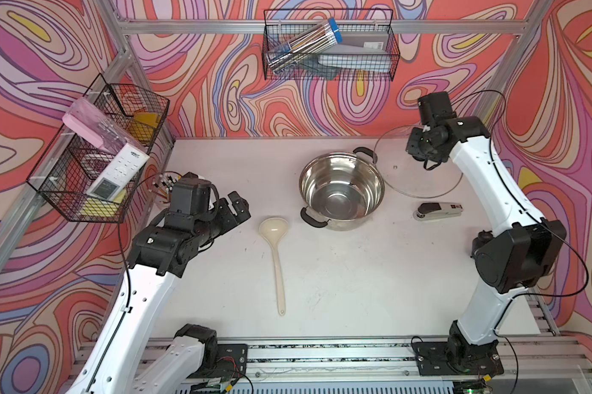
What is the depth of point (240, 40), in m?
0.971
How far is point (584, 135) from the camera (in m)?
0.744
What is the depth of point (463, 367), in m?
0.692
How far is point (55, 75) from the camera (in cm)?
70.2
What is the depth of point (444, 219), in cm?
99.5
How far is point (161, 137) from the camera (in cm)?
121.0
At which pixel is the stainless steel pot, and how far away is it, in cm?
(340, 191), 106.8 cm
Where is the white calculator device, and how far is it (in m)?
(116, 177), 0.701 m
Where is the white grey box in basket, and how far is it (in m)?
(367, 51), 0.898 m
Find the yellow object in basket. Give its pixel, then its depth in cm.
(144, 123), 79.1 cm
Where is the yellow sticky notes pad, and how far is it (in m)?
(90, 208), 0.737 m
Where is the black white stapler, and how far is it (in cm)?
(425, 211), 96.9 cm
